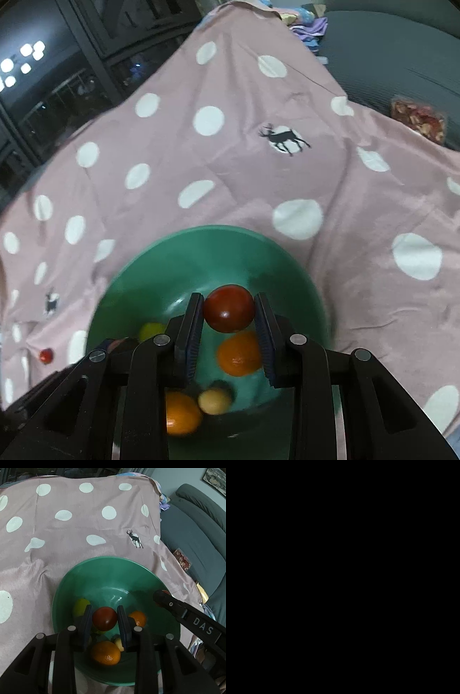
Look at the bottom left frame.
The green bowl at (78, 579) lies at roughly 6.4in from the camera.
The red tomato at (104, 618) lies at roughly 4.4in from the camera.
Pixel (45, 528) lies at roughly 10.6in from the camera.
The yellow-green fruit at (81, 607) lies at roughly 6.2in from the camera.
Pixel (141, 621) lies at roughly 6.8in from the camera.
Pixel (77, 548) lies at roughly 11.0in from the camera.
